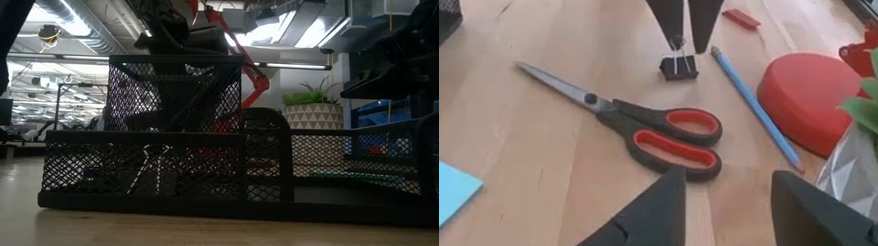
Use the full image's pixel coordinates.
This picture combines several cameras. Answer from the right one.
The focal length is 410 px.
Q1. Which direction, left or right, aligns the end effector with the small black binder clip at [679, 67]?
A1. left

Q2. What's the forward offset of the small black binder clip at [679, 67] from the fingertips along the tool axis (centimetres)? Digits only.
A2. 28.5

